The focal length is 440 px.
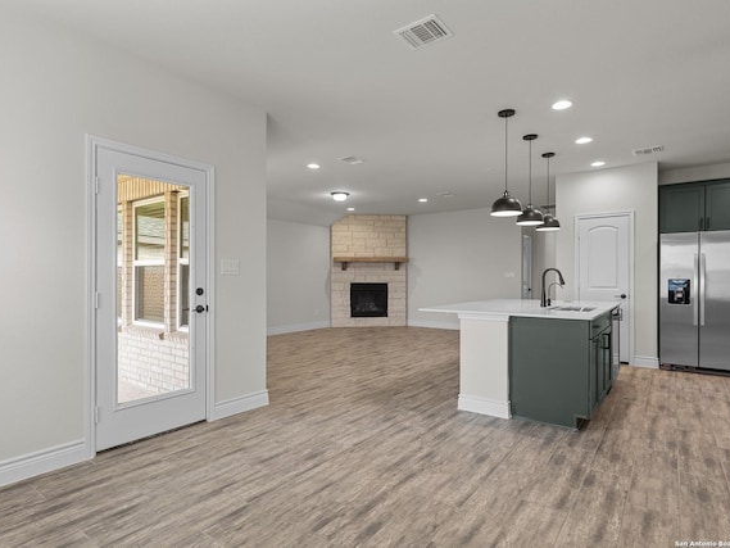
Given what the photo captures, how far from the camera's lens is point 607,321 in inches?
157

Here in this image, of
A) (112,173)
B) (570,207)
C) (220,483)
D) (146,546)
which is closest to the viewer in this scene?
(146,546)

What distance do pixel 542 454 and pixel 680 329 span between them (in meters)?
3.70

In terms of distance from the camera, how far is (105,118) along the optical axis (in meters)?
2.96

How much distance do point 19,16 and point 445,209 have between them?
8117 millimetres

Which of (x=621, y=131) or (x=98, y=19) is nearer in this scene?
(x=98, y=19)

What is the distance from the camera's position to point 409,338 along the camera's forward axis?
8.40 m

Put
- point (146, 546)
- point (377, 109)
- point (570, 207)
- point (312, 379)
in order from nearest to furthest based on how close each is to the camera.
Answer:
1. point (146, 546)
2. point (377, 109)
3. point (312, 379)
4. point (570, 207)

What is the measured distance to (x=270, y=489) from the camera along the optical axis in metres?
2.45

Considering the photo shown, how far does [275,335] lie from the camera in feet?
29.3

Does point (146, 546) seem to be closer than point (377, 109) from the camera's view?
Yes

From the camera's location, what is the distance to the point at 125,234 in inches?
121

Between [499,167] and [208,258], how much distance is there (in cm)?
423

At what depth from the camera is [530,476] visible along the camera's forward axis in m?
2.57

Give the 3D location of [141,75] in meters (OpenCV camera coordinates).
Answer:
(-1.59, -1.42, 3.15)

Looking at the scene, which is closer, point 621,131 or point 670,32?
point 670,32

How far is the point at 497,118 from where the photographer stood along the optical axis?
4.20 m

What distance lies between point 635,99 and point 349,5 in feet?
8.88

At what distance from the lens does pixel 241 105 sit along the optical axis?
12.6 feet

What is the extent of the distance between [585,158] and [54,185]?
217 inches

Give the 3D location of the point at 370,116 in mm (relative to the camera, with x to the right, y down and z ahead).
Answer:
(52, -1516, 4191)

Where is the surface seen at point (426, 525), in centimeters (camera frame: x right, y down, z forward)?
(30, 120, 208)

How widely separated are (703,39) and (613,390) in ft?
10.7
